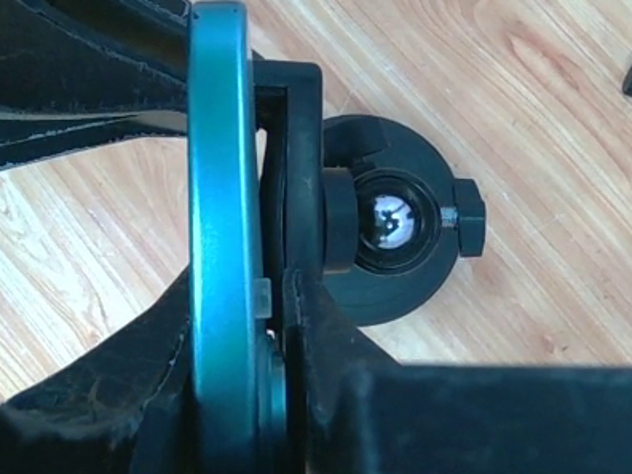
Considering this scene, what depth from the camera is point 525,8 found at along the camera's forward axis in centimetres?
37.0

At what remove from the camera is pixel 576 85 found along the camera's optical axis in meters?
0.371

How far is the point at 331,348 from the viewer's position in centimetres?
9.2

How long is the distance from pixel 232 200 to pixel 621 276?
1.115 feet

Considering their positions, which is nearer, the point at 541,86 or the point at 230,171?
the point at 230,171

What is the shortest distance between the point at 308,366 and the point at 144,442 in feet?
0.091

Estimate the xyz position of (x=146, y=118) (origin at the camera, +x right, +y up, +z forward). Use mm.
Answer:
(-37, 26, 147)

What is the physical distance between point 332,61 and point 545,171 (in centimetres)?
13.0

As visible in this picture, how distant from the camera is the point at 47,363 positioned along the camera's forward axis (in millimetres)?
383

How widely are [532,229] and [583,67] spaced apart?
92mm

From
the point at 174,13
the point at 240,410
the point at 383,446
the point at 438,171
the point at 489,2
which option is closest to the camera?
the point at 383,446

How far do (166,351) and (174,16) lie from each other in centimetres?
8.0

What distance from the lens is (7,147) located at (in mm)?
153

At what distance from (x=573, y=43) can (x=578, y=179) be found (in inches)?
2.91

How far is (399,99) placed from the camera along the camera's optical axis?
37.4 centimetres

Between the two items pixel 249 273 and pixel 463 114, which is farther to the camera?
pixel 463 114

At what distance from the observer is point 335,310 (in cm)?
10.8

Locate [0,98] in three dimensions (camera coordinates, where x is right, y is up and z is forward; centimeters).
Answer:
(-4.6, 2.0, 9.7)

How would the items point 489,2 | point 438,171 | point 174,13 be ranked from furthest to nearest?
point 489,2 → point 438,171 → point 174,13

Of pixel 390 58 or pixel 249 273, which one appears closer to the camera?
pixel 249 273

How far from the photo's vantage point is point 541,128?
372 mm

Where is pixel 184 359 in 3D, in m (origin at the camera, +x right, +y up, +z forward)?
(-0.017, -0.016, 0.088)

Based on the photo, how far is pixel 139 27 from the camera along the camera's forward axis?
5.35 inches
